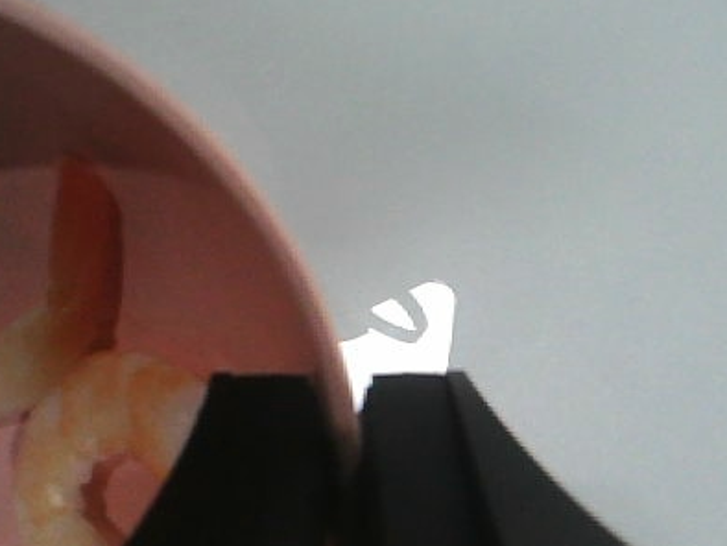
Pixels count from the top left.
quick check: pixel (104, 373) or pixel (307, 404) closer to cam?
Pixel (307, 404)

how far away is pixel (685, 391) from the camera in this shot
About 0.19 metres

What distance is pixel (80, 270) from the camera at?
About 0.16 metres

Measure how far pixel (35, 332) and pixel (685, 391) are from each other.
About 0.13 metres

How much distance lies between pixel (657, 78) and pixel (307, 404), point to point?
About 0.11 metres

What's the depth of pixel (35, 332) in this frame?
About 0.16 metres

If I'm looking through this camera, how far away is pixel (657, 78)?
About 0.17 metres

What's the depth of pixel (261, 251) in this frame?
About 0.16 metres

